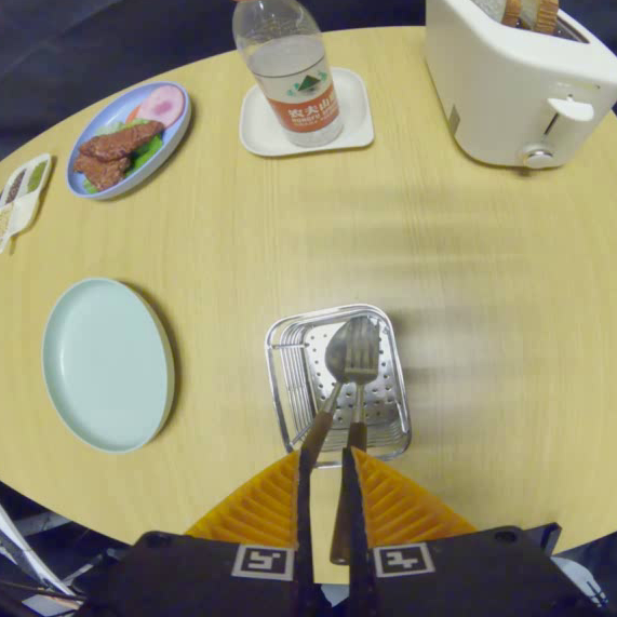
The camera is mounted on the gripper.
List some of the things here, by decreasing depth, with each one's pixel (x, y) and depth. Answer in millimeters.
1. blue plate: [117, 110], 375 mm
2. brown cooked meat: [104, 175], 334 mm
3. white square plate: [260, 132], 333 mm
4. brown cooked meat: [111, 147], 333 mm
5. light blue plate: [107, 360], 326 mm
6. metal basket: [299, 378], 296 mm

